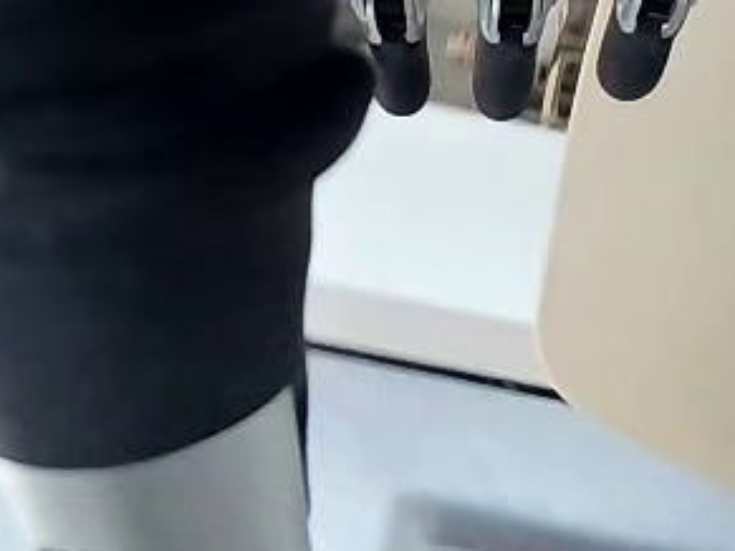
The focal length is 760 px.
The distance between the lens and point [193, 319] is 6 cm.
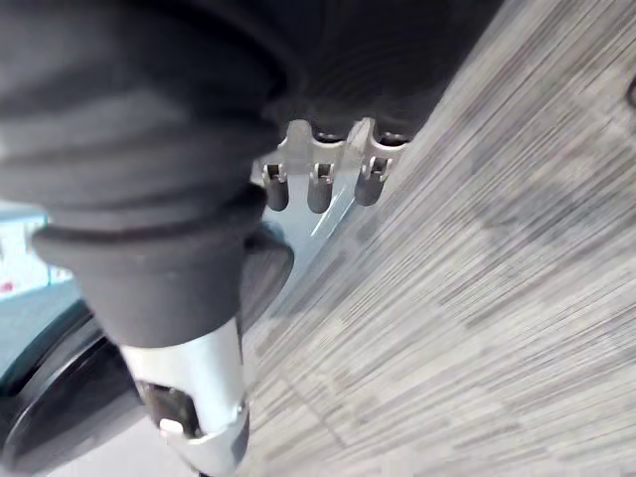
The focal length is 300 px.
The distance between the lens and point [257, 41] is 4 cm.
